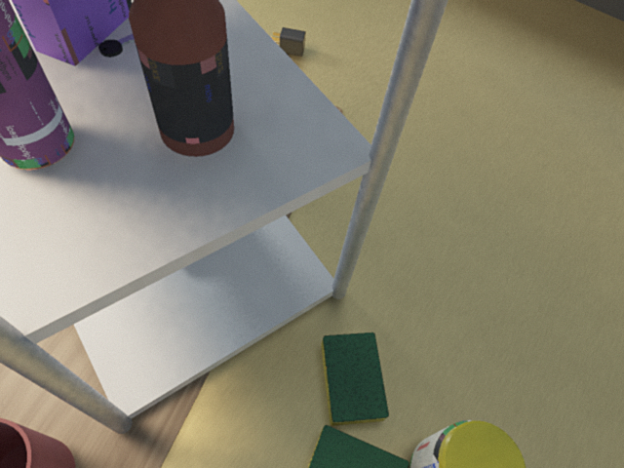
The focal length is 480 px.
Question: Give me the range from the camera to the key @ (114, 46). I need it in mm. Digits only.
Answer: 420

Question: which is deeper the surface at (119, 54) or the surface at (340, 308)
Answer: surface at (340, 308)

Question: How far from the camera would you say the sponge @ (354, 379) is (mm)? Digits only.
Answer: 531

Question: What's nearer the camera in this picture, the charger @ (291, 41) or the surface at (188, 431)?
Answer: surface at (188, 431)

Question: Camera-to-surface at (496, 441) range (mm)? Digits only.
Answer: 431

Question: How far apart are the key @ (114, 46) and the sponge @ (354, 379) in real space, point to point (mm)? Digits only.
Answer: 412

